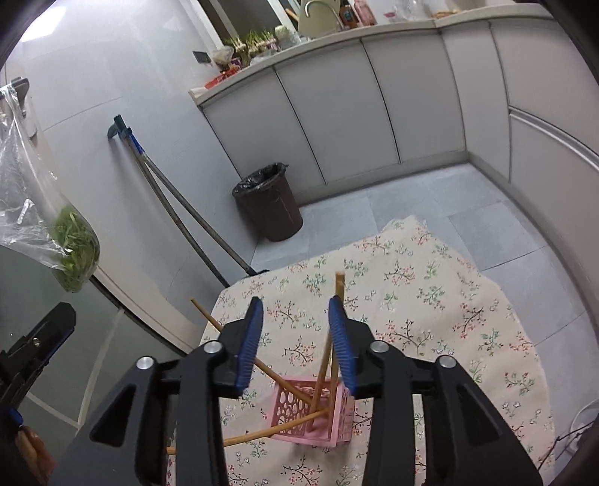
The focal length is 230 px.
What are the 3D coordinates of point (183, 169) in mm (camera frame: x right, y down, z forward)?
(-421, -292, 757)

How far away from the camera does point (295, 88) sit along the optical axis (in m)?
0.84

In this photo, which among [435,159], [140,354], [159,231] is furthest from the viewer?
[435,159]

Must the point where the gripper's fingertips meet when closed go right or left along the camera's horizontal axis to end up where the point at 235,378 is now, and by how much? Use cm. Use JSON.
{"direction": "left", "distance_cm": 2.1}

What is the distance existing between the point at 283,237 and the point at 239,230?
0.704 ft

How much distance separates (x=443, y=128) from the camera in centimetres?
85.0

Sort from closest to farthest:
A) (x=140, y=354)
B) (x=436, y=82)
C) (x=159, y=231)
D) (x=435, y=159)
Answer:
(x=140, y=354) < (x=159, y=231) < (x=436, y=82) < (x=435, y=159)

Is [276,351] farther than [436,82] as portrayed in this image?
No

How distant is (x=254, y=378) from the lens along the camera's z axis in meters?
0.34

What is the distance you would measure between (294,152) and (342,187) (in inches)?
12.09

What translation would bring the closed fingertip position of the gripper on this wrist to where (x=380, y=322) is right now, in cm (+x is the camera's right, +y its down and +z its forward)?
(12.9, 8.0, 19.5)

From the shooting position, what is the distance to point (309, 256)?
948mm

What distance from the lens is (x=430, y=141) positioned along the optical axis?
914mm

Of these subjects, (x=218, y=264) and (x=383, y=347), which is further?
(x=218, y=264)

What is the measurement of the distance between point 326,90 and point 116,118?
82.2 centimetres

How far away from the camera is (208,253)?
31.57 inches

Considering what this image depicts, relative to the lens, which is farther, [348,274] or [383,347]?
[348,274]

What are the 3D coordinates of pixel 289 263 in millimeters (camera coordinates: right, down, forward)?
(-25, 66, 968)

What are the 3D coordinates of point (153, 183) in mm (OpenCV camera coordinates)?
(-375, -168, 508)

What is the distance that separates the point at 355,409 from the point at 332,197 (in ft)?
3.54

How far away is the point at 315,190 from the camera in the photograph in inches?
46.66

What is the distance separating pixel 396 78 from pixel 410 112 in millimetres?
180

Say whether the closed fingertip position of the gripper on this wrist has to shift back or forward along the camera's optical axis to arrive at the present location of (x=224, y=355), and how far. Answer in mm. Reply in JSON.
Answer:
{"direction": "back", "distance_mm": 55}

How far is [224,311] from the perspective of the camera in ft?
1.64

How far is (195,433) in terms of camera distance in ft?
0.13

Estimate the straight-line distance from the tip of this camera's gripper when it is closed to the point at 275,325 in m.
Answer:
0.30

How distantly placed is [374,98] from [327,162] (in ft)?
1.30
